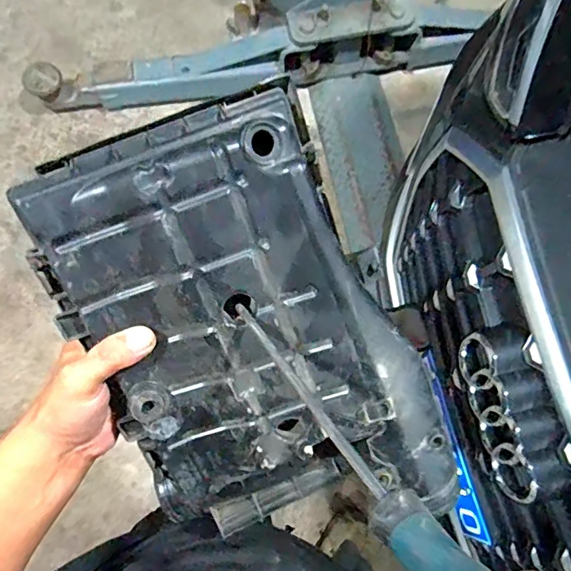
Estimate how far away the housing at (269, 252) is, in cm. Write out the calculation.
Edge pixels: (225, 100), (437, 516)
Physical size ≈ 36.0 cm
Apparent size = √((437 − 225)² + (516 − 100)²) = 467 px
Focal length ≈ 490 px
Distance = focal length × physical size / apparent size = 490 × 36.0 / 467 = 37.8 cm
